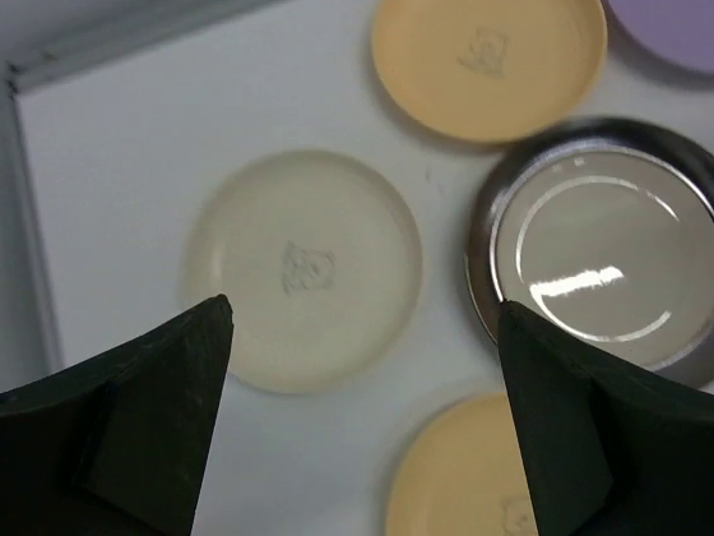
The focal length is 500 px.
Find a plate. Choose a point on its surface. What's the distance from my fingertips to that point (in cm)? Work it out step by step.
Where the fingertips would meet: pixel (367, 311), depth ~ 14.9 cm
Plate: pixel (488, 41), depth ~ 44.6 cm
Ahead = object depth - fingertip depth = 44.6 - 14.9 = 29.7 cm
Right of the fingertips ~ 9.6 cm
Down from the fingertips ~ -20.5 cm
Total distance = sqrt(ahead**2 + right**2 + down**2) = sqrt(29.7**2 + 9.6**2 + (-20.5)**2) = 37.3 cm
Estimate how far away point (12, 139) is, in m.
0.49
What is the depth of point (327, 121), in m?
0.45
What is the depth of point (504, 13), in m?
0.45
